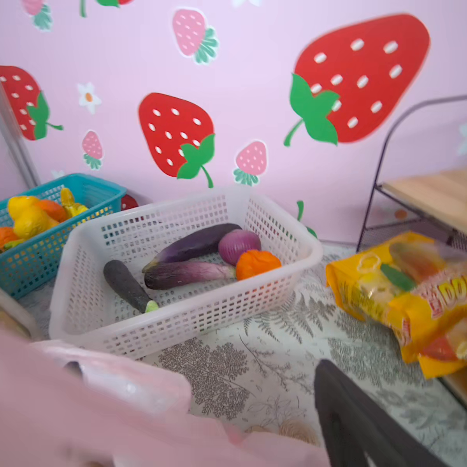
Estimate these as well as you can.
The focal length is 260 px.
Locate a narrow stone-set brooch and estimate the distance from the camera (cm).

Not in frame.

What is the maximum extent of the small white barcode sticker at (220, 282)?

Not in frame.

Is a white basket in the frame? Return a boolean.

True

